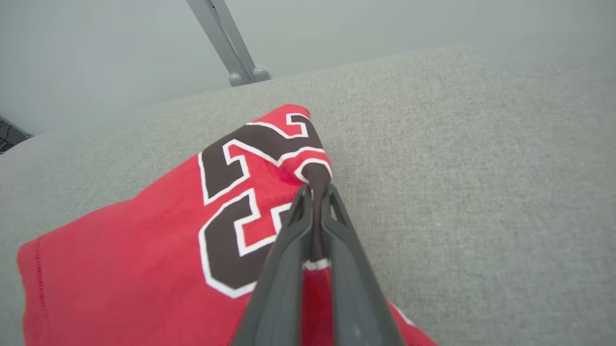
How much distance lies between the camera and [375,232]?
140 mm

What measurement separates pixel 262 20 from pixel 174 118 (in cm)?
34.3

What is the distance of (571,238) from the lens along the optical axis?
11.4 cm

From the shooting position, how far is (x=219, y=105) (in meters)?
0.29

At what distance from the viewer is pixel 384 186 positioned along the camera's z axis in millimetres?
157

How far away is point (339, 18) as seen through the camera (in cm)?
48.7

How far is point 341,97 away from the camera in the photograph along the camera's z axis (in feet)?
0.75

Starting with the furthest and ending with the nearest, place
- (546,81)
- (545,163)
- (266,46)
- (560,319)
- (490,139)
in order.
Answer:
(266,46)
(546,81)
(490,139)
(545,163)
(560,319)

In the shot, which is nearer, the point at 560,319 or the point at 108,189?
the point at 560,319

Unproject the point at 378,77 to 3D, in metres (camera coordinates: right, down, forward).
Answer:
(0.070, -0.094, 0.236)

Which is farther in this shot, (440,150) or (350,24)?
(350,24)

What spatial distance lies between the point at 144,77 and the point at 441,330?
0.83 metres

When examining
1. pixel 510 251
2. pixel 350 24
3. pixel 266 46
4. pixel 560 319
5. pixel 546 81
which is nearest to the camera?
pixel 560 319

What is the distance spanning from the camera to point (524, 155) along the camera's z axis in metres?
0.15

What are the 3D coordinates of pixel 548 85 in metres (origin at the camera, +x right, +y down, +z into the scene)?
(0.189, -0.068, 0.178)

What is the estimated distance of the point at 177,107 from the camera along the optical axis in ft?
1.03

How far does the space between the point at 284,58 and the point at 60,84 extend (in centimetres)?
72.9

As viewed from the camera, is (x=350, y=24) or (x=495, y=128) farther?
(x=350, y=24)

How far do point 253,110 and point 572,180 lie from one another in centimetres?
25.4

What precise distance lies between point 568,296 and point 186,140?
11.84 inches

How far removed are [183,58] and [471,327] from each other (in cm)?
72.6

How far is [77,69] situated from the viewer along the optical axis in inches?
25.74

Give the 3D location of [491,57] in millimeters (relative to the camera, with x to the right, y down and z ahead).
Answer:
(171, -107, 215)
